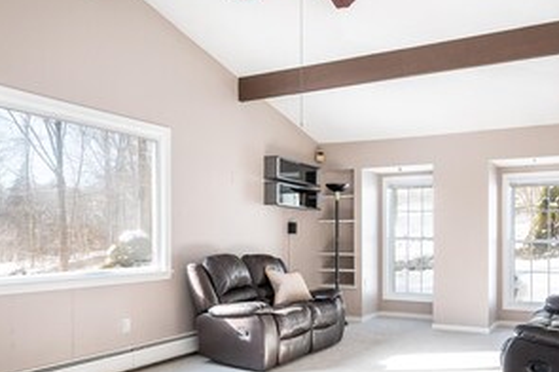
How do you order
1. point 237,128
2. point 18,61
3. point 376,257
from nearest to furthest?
point 18,61 → point 237,128 → point 376,257

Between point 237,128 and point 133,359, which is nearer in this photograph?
point 133,359

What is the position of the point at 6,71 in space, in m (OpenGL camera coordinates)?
(-1.90, 0.77, -4.11)

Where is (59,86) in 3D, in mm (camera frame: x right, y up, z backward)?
(-1677, 737, -4428)

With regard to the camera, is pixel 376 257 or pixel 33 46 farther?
pixel 376 257

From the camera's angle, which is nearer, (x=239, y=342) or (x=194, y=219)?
(x=239, y=342)

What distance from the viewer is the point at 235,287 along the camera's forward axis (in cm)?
529

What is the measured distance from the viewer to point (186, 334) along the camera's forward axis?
5194mm

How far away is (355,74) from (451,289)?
296cm

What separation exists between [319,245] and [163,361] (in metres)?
3.23

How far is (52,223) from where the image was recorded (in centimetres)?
429

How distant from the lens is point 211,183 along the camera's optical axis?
18.9 feet

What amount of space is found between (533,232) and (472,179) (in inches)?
46.7

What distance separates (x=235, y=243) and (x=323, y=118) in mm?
2122

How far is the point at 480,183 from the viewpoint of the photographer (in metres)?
6.13

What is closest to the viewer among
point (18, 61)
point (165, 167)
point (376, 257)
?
point (18, 61)

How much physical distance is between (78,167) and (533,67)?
14.2 ft

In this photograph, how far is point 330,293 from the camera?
5.64 meters

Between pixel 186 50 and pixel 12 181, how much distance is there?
2282 mm

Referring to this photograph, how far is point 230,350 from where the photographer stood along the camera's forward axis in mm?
4556

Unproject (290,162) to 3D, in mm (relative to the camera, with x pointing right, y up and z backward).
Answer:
(197, 269, -6623)

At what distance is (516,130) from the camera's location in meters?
5.96

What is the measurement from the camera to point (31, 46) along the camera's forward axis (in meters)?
4.28
